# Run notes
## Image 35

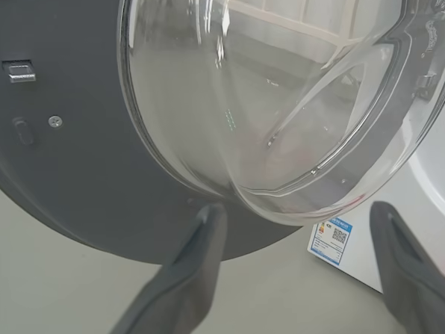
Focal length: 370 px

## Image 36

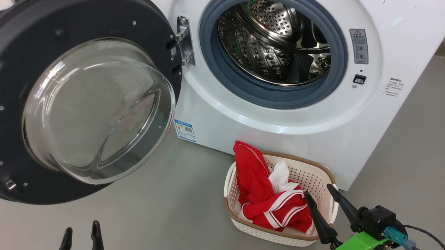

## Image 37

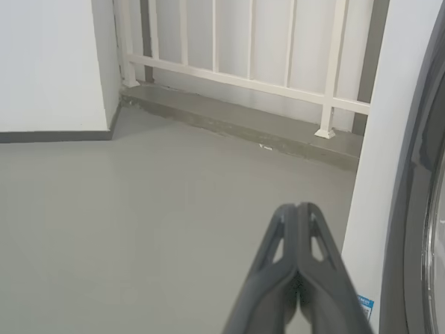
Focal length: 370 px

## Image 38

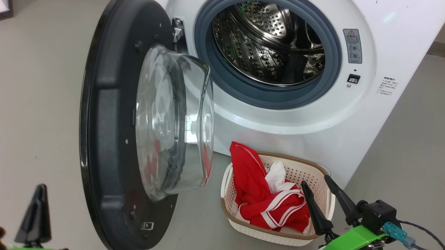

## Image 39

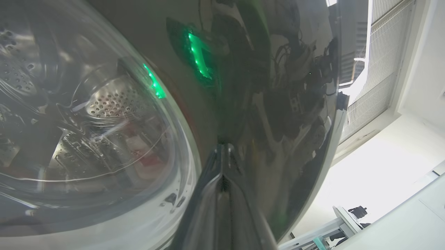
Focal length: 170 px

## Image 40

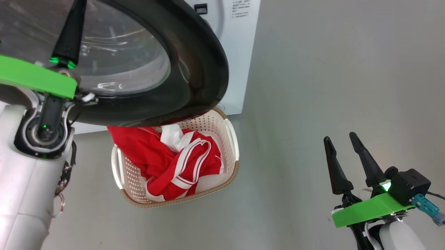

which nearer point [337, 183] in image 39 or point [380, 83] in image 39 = point [380, 83] in image 39
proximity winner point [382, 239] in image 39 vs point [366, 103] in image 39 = point [382, 239] in image 39
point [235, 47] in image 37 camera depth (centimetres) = 151
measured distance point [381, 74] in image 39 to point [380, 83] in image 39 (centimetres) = 14
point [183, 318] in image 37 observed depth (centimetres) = 72
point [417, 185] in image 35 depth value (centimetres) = 59
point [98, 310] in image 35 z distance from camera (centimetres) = 61
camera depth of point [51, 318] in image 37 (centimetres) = 72
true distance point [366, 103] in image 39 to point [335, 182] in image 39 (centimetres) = 114
